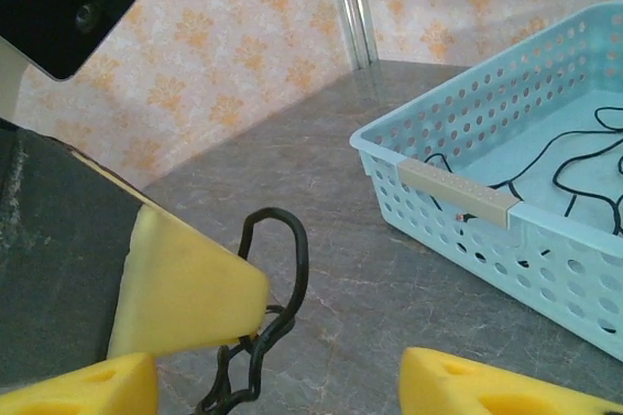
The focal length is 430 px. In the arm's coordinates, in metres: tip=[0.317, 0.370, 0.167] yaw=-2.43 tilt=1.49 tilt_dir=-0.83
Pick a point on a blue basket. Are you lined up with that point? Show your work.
Blue basket: pixel (494, 115)
Where the gripper would land if it went straight down: below the picture
Error right in the picture ≈ 0.172 m
Error up in the picture ≈ 0.306 m
Picture right, in the arm's axes = (cos(yaw), sin(yaw)) = (cos(-2.43), sin(-2.43)) = (-0.757, -0.653)
Picture up, in the arm's axes = (-sin(yaw), cos(yaw)) = (0.653, -0.757)
Move = error right × picture right + error up × picture up = 0.172 × (-0.757, -0.653) + 0.306 × (0.653, -0.757) = (0.070, -0.344) m
New position = tip + move = (0.317, 0.370) + (0.070, -0.344) = (0.387, 0.026) m
Distance to move = √(0.070² + (-0.344)²) = 0.351 m
Lined up (within 0.02 m)? 0.351 ≥ 0.02, so no
